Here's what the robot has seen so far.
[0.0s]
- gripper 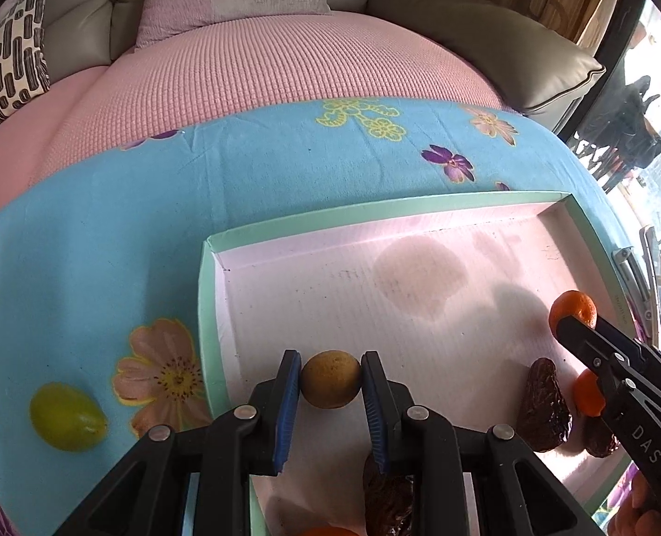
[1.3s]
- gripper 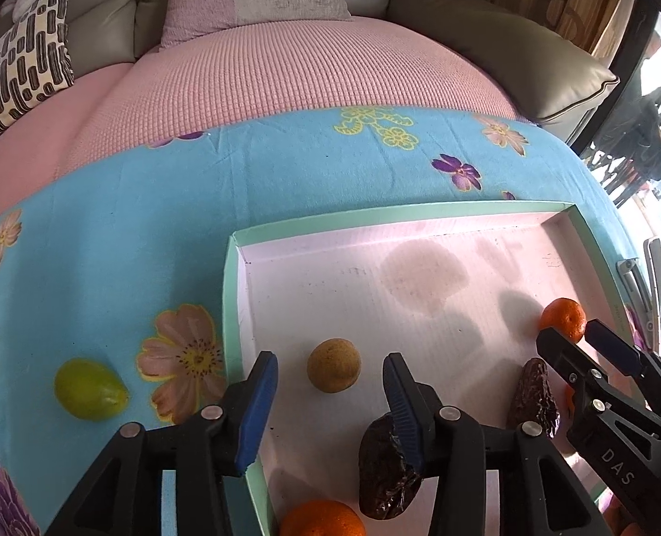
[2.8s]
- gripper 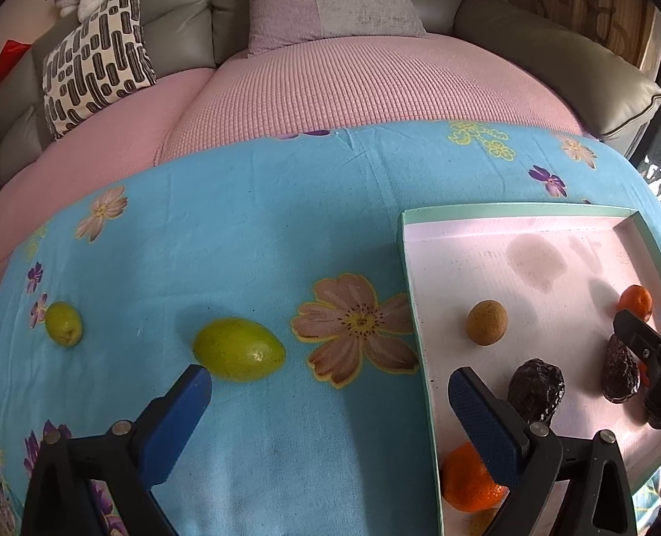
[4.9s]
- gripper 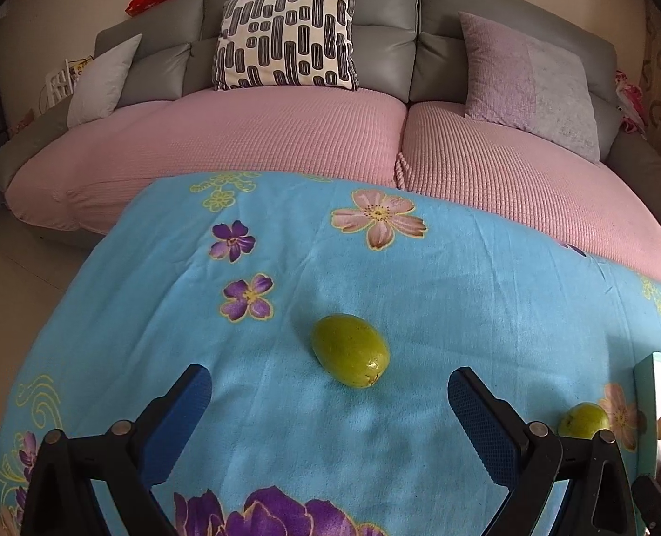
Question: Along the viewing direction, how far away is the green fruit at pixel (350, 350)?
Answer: 15.6 cm

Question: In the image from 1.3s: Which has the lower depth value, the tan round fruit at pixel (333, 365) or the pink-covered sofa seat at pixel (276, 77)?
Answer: the tan round fruit

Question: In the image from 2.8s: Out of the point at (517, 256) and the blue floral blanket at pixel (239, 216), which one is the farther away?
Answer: the blue floral blanket at pixel (239, 216)

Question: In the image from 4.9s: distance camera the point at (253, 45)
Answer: 53.9 cm

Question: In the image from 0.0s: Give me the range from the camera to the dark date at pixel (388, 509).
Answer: 8.1 cm

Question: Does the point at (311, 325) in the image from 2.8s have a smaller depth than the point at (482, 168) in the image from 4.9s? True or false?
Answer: true

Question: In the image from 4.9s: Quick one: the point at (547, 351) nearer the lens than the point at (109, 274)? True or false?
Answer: true

